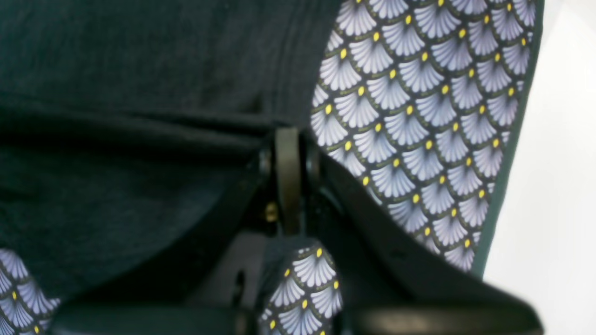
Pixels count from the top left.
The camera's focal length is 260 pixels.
Depth to the spot at pixel x=283, y=248, please. Measure in centimeters. -> 18.1 cm
How far is the spot at pixel x=342, y=76 from where the picture was taken in centimeters? -> 17.9 cm
Who's closer to the camera, the spot at pixel x=152, y=123 or the spot at pixel x=303, y=26? -> the spot at pixel x=152, y=123
How far are the spot at pixel x=31, y=45 and the spot at pixel x=303, y=26 from each other in centimeters? -> 16.5 cm
what depth is the spot at pixel x=31, y=45 at
Measure in centimeters. -> 14.8 cm
what is distance of the spot at pixel x=33, y=148 to the camera
Measure in centimeters. -> 14.2 cm
Give me the depth of the spot at pixel x=271, y=37. Measure in centimeters. -> 17.1 cm
